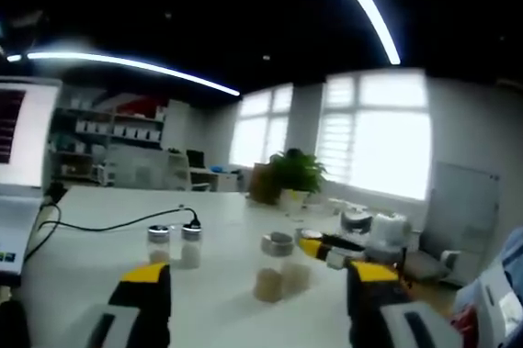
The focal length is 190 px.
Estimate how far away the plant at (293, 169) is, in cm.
116.7
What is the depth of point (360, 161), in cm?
232.9
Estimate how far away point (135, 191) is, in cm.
93.2
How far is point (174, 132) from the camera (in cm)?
474.1
